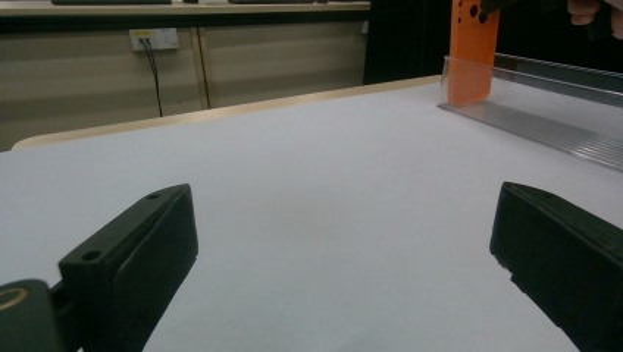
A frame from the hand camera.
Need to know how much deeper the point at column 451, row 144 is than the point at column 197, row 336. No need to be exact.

20 cm

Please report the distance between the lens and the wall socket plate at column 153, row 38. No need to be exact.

125 cm

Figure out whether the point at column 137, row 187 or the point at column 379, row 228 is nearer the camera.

the point at column 379, row 228

